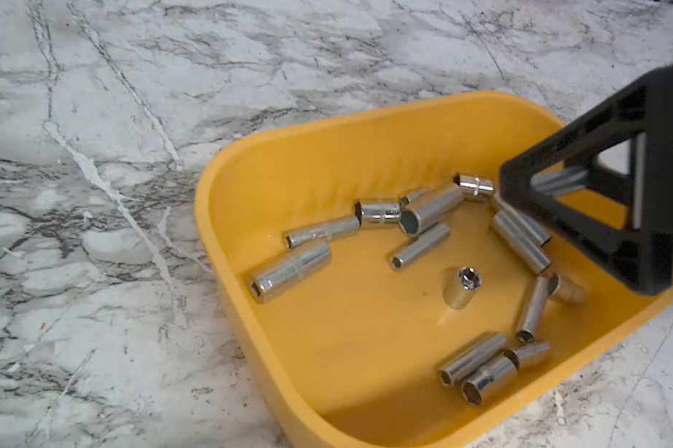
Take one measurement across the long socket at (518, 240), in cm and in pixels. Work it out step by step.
Real size ~ 4.5 cm
Edges: (494, 215), (546, 269)
Size in pixels = sqrt((546 - 494)**2 + (269 - 215)**2) = 75 px
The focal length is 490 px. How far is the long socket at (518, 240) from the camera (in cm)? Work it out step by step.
Distance from the camera = focal length * real size / size in pixels = 490 * 4.5 / 75 = 29.4 cm
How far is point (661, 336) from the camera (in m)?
0.318
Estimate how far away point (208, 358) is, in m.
0.230
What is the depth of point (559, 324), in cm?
29.5
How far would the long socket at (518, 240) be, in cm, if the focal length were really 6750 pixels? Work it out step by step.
Distance from the camera = focal length * real size / size in pixels = 6750 * 4.5 / 75 = 405.0 cm
